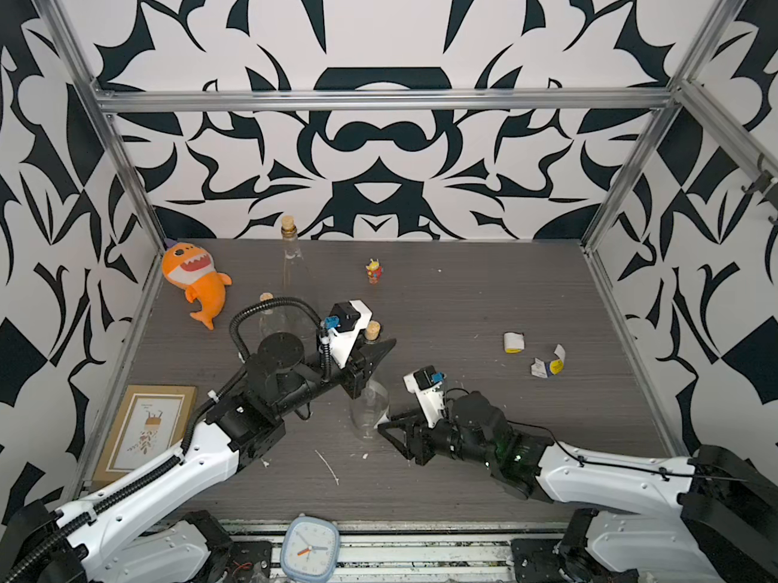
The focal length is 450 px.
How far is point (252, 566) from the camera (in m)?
0.747
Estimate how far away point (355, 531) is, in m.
0.811
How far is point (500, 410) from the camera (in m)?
0.627
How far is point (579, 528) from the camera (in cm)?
67.1
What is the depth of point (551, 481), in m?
0.589
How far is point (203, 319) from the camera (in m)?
1.027
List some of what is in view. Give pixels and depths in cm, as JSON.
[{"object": "clear glass bottle with cork", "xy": [291, 284], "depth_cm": 90.6}, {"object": "orange shark plush toy", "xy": [204, 286], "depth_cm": 106.3}]
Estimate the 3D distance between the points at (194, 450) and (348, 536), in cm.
40.6
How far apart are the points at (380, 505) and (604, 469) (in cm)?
41.3
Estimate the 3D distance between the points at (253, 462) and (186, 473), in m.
0.092
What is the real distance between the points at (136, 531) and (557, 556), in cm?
65.4
